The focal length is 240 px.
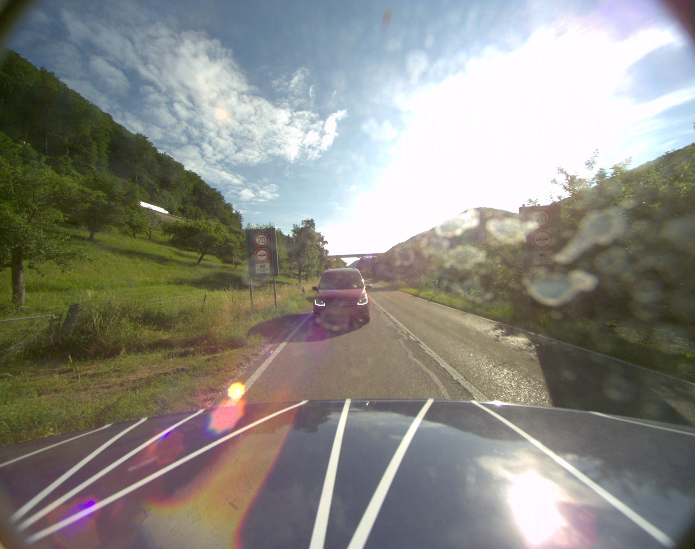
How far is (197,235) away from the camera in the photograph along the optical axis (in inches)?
1164

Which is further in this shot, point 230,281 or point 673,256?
point 230,281

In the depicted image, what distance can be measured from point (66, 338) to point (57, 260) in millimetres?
5878

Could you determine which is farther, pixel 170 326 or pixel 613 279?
pixel 613 279

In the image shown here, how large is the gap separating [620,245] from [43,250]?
20.2 metres

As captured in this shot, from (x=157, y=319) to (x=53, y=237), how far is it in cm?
593

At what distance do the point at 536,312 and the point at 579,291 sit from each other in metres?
2.82

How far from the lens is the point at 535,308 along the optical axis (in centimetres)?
853

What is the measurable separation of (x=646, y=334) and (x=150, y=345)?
43.7 feet

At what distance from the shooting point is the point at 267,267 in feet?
33.1

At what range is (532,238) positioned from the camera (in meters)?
7.51

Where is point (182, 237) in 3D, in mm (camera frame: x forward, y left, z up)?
(29753, 20287, 4808)

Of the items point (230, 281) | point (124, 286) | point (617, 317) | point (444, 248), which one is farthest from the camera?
point (444, 248)

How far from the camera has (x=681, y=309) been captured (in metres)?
5.29

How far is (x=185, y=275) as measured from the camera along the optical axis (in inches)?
927

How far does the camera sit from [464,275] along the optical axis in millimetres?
19193

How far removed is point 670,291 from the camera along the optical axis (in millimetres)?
6531

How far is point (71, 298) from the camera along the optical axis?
463 inches

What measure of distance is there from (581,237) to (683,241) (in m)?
4.98

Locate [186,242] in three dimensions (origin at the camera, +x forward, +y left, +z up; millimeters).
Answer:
(29149, 19349, 4145)

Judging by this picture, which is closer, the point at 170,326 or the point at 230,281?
the point at 170,326

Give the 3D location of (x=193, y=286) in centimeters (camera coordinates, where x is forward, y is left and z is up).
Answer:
(2029, 1294, -78)

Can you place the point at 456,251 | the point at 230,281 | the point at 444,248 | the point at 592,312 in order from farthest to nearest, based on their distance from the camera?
the point at 444,248 > the point at 456,251 > the point at 230,281 > the point at 592,312
